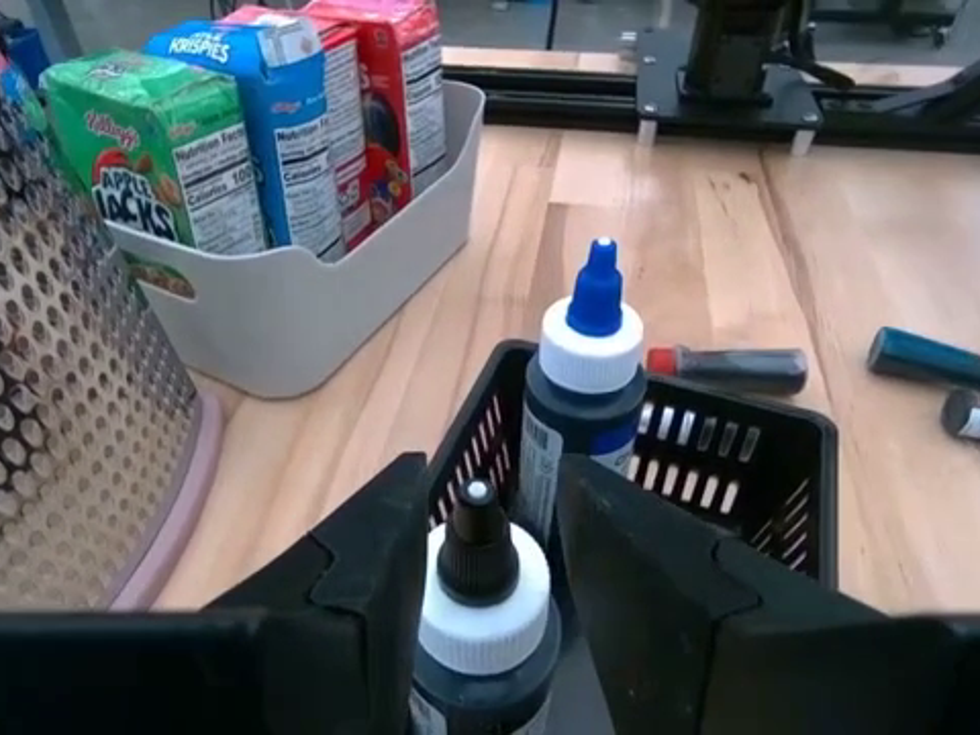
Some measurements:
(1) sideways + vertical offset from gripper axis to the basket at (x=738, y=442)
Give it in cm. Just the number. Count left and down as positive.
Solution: -9.2, 4.2
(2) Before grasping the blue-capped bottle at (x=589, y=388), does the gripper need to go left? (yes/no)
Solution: no
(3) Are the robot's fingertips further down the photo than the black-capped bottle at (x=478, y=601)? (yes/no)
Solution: no
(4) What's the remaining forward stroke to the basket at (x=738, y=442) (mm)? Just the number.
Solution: 106
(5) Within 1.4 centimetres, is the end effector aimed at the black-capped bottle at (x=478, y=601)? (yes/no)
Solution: no
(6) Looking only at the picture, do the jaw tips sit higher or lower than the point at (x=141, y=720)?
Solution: higher
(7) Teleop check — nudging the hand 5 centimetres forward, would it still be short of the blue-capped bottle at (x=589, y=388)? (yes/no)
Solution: yes
